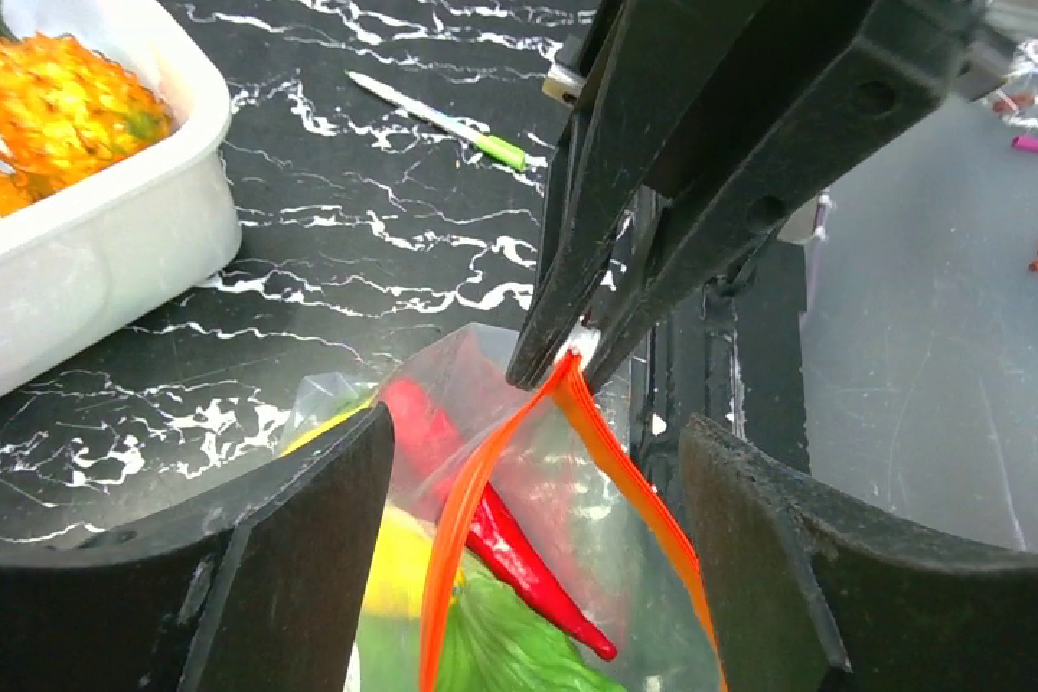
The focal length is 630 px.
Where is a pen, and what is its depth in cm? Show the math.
Position in the image: (486, 143)
Edges: (348, 74), (525, 162)
Span in the image = sqrt((525 - 348)^2 + (162 - 74)^2) = 198 px
Physical span ≈ 16.7 cm
Distance = focal length * physical span / span in the image = 630 * 16.7 / 198 = 53.1 cm
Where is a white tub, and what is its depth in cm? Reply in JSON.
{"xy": [69, 267], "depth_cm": 32.0}
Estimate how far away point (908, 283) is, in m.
0.530
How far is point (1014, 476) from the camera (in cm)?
47.4
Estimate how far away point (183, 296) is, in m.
0.426
